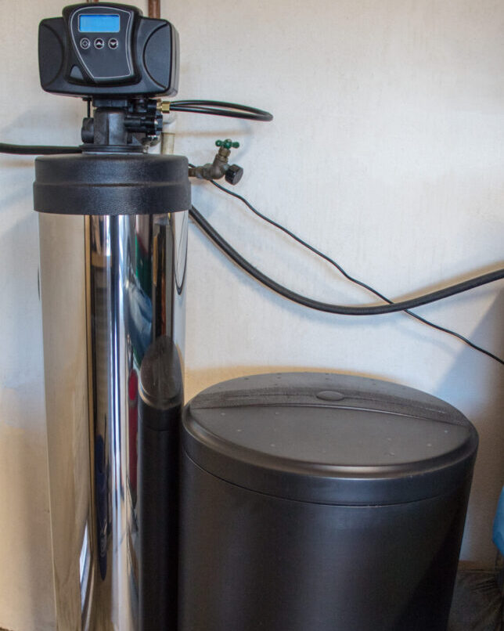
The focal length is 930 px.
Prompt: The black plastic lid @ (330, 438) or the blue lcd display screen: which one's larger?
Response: The black plastic lid is physically larger.

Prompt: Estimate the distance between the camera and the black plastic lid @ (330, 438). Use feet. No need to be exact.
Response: Roughly 5 feet.

